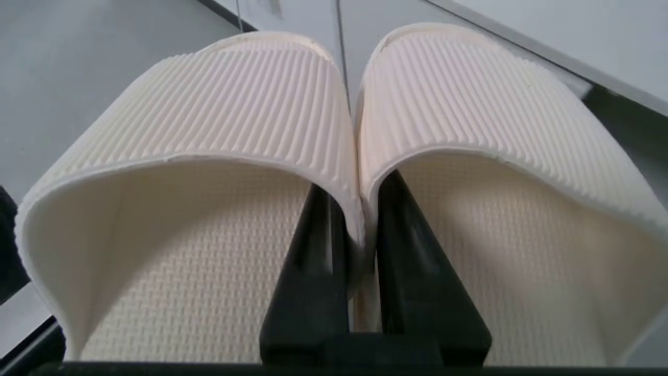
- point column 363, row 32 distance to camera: 0.416 m
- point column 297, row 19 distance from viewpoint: 1.120 m
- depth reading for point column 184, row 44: 1.484 m
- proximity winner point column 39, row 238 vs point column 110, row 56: point column 39, row 238
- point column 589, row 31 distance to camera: 0.270 m
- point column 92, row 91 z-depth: 1.498 m
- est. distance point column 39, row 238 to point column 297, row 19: 1.162 m
